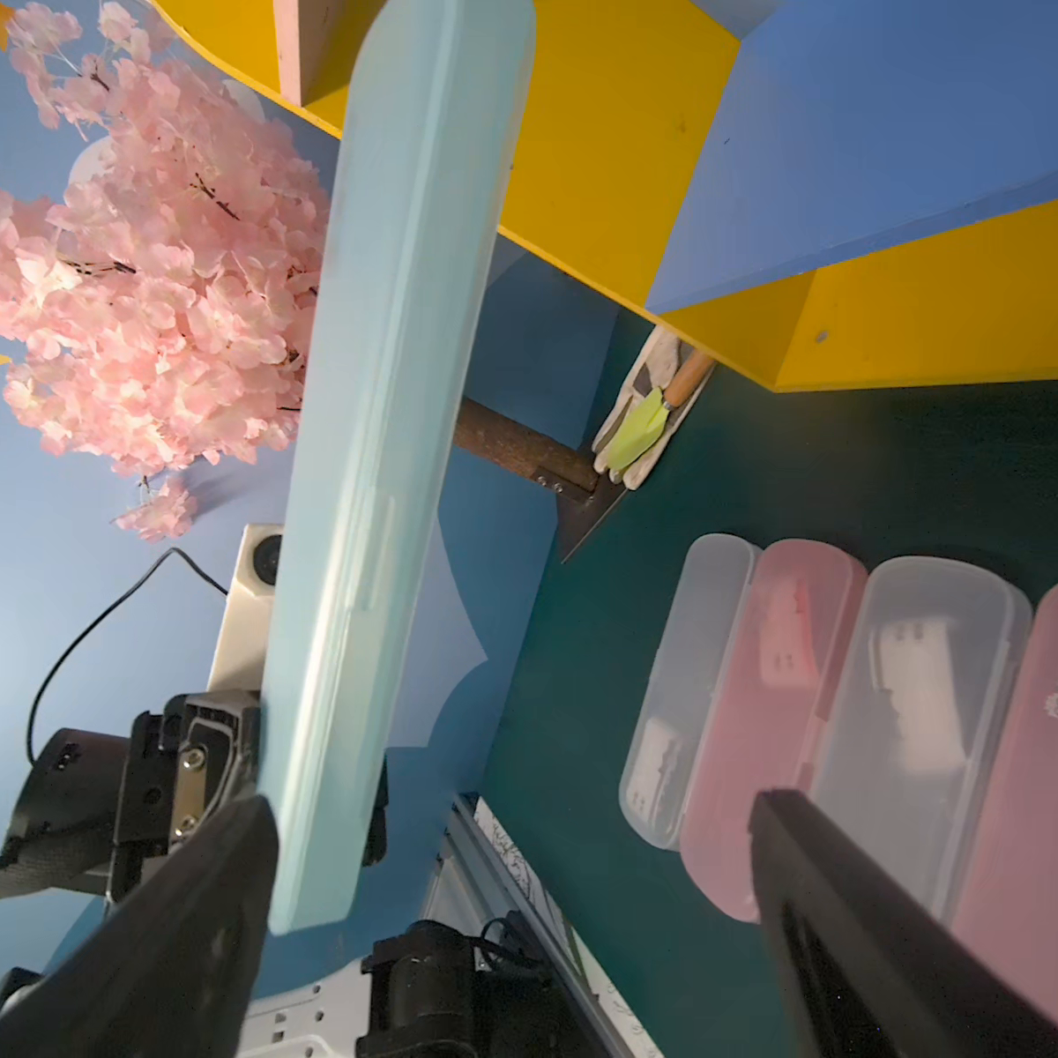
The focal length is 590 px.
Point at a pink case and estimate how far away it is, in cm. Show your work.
Pixel: (780, 674)
Edge pixels: (711, 711), (818, 741)
Size in pixels = √((818 - 711)² + (741 - 711)²) = 111 px
True size ≈ 7.3 cm
Depth = focal length · true size / size in pixels = 590 · 7.3 / 111 = 38.8 cm
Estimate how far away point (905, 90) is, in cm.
26.9
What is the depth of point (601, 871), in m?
0.483
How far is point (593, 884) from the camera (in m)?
0.486
